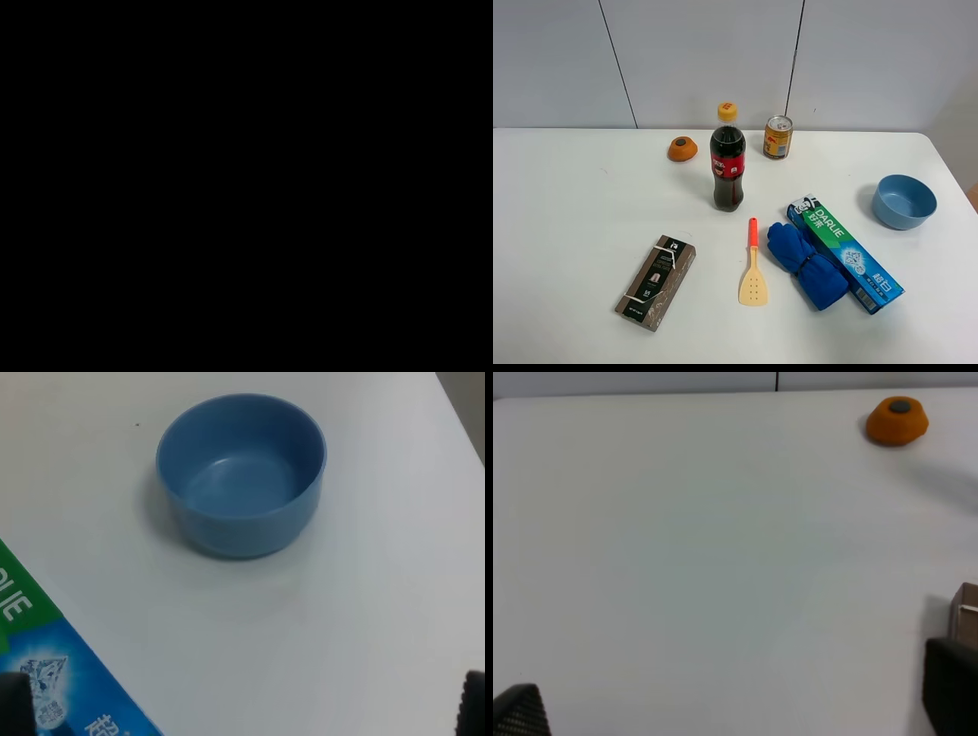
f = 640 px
To center on the toothpaste box at pixel (32, 655), the arm must translate left.
Depth-wise, along the approach, the light-blue bowl at pixel (242, 475) lies in front of the fingers by 0.385 metres.
